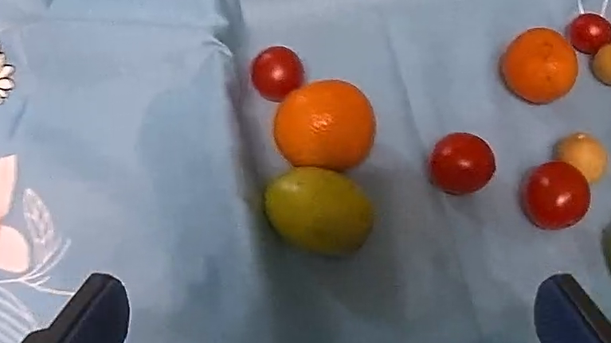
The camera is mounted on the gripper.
Operator: Hey, how wide's the red tomato located at (462,163)?
A. 2 cm
B. 3 cm
Robot: B
Operator: I'd like the distance from the camera to the orange located at (325,124).
A. 21 cm
B. 69 cm
C. 38 cm
Robot: A
